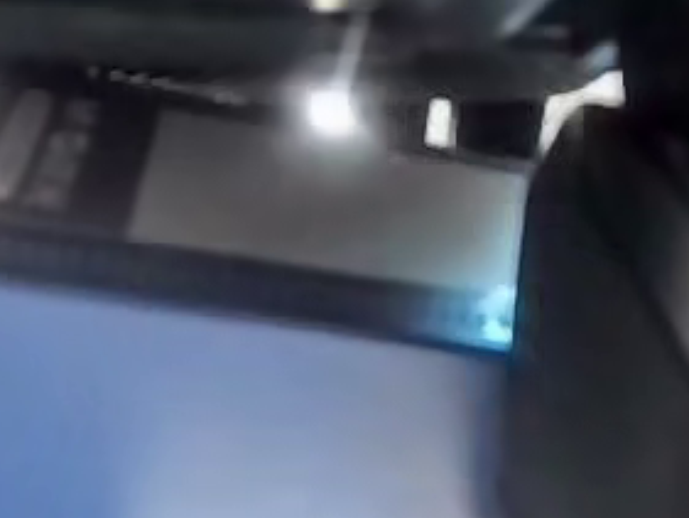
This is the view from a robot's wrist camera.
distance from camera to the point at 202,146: 8.4cm
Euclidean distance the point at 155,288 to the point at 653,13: 5.0cm
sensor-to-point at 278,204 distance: 8.1cm
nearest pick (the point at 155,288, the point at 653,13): the point at 653,13
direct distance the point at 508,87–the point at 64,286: 4.6cm
